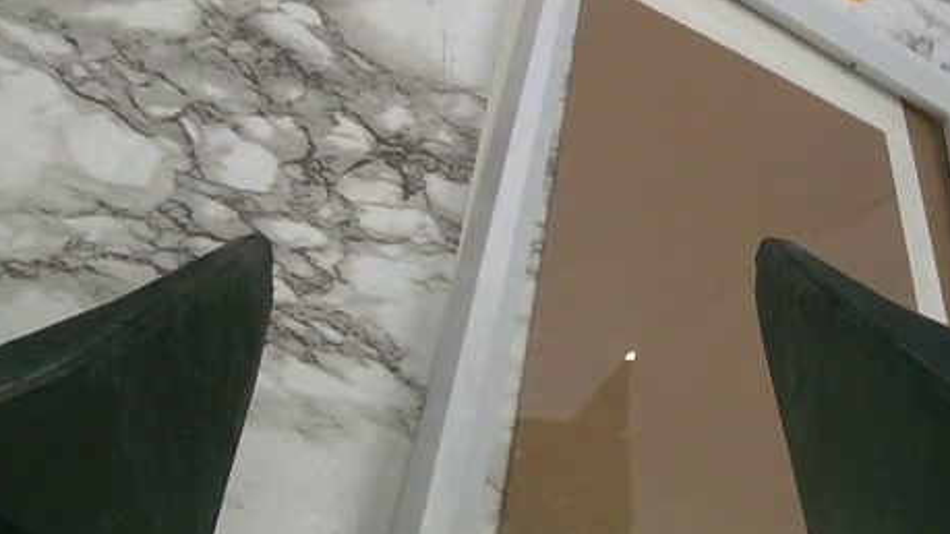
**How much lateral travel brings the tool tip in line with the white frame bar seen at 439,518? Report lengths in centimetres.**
3.0 cm left.

